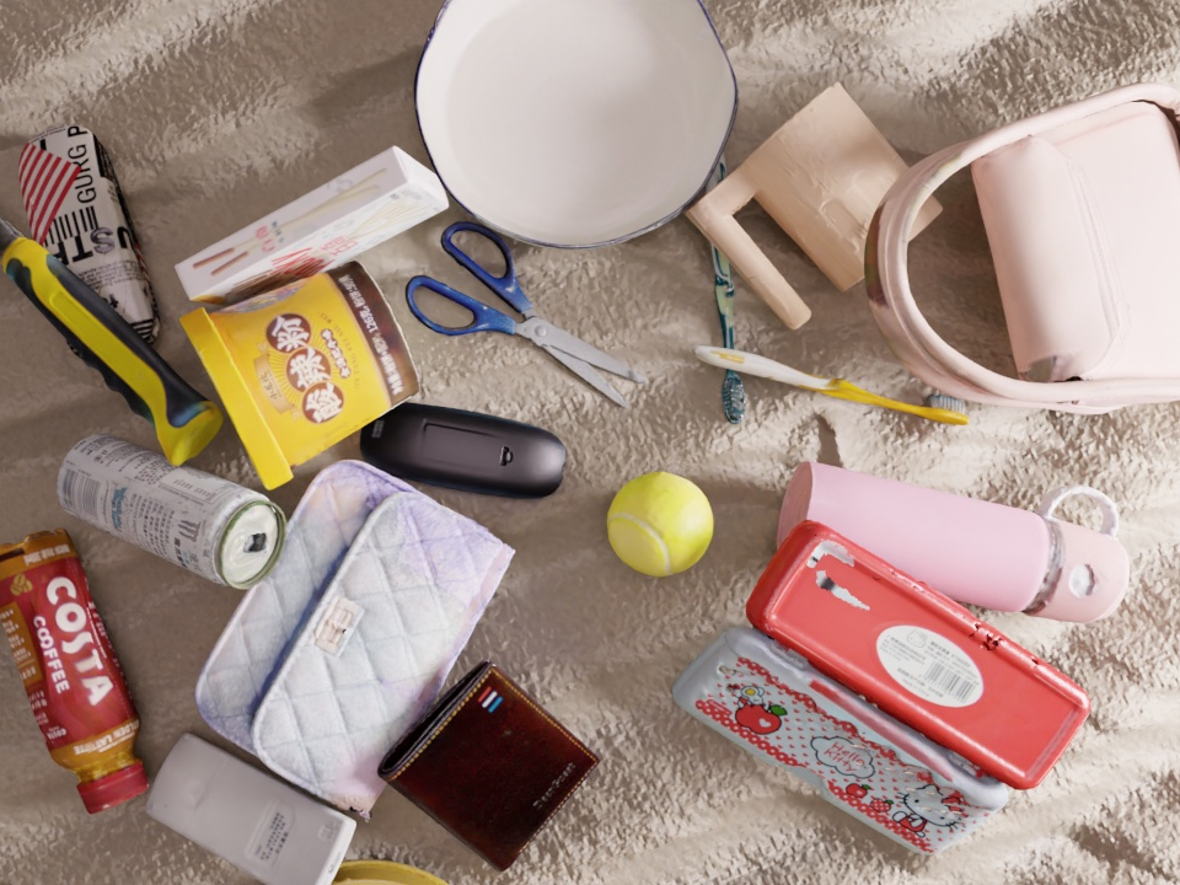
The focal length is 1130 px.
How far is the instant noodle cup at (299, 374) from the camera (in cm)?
70.0
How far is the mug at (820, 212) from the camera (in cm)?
71.4
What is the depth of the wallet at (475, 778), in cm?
69.1
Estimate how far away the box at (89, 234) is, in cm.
74.0
